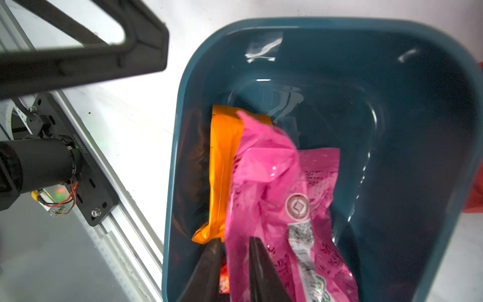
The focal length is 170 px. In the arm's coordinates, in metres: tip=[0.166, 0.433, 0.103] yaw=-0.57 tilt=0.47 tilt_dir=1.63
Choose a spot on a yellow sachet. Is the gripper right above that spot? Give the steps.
Yellow sachet: at (227, 125)
Spot straight below the gripper: (238, 247)
Error right in the image ≈ -0.023 m
Error up in the image ≈ 0.066 m
Image right, in the arm's axes = (cos(yaw), sin(yaw)) = (cos(-0.57), sin(-0.57)) = (0.842, -0.540)
Image up, in the arm's axes = (-sin(yaw), cos(yaw)) = (0.540, 0.842)
Move = error right * image right + error up * image up = -0.023 * (0.842, -0.540) + 0.066 * (0.540, 0.842) = (0.016, 0.068) m
Target = tip + move = (0.166, 0.433) + (0.016, 0.068) = (0.182, 0.501) m
Length of the move = sqrt(0.016^2 + 0.068^2) = 0.070 m
Lined up (within 0.02 m)? 0.070 >= 0.02, so no
